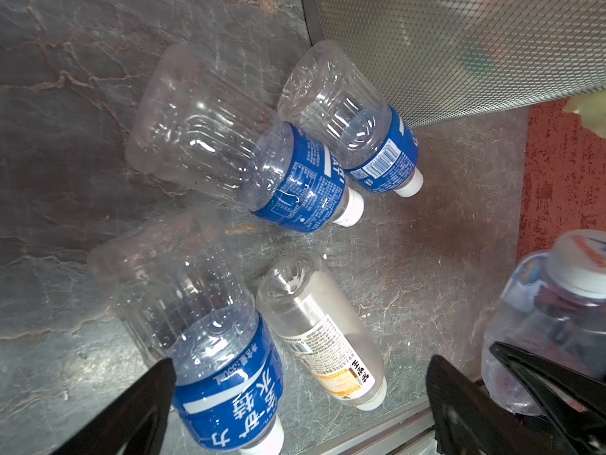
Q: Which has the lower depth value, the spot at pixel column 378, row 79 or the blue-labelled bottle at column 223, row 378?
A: The blue-labelled bottle at column 223, row 378.
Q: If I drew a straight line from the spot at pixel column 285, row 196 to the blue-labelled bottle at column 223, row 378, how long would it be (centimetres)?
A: 9.7 cm.
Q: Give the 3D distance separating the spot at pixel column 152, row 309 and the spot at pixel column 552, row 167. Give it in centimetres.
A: 88.8 cm.
